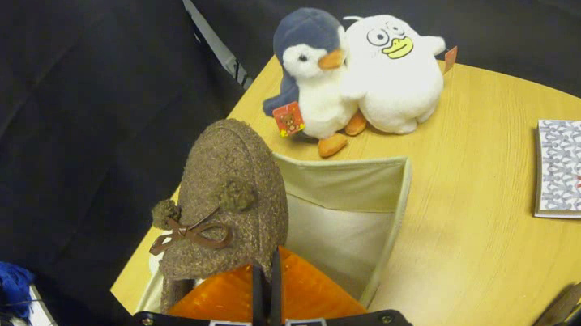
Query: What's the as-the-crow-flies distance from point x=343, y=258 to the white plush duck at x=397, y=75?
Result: 0.288 m.
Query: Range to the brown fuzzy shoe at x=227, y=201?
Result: 0.138 m.
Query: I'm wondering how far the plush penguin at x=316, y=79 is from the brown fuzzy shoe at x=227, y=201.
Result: 0.263 m.
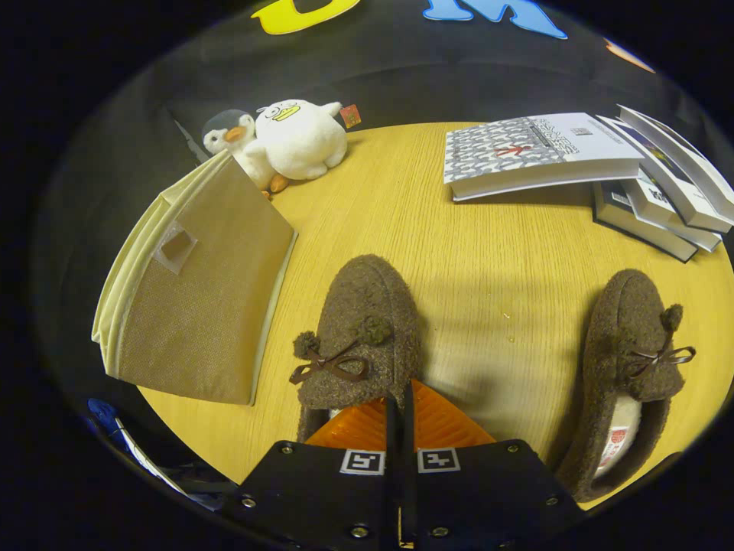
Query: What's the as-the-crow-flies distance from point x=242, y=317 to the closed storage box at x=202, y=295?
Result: 0.062 m.
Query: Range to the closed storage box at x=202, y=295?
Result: 0.199 m.
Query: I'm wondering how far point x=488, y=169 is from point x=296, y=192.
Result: 0.339 m.
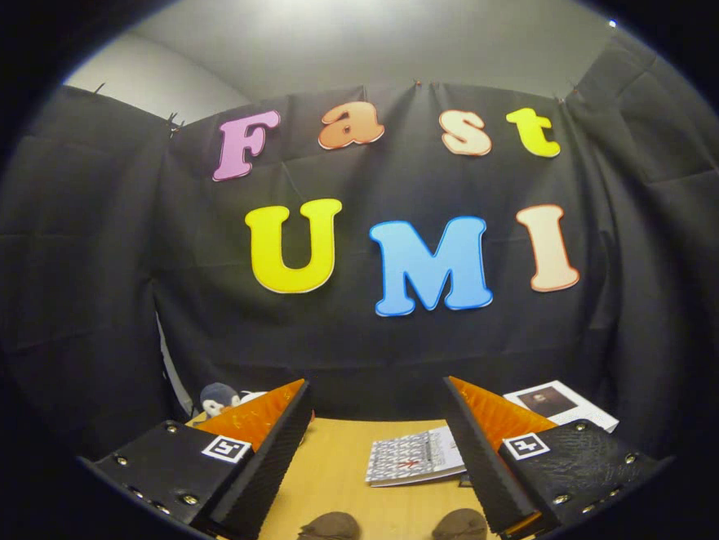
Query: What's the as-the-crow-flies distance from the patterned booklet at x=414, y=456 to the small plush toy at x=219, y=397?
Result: 0.466 m.
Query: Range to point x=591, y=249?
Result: 0.660 m.
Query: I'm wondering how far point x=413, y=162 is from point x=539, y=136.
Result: 0.590 m.
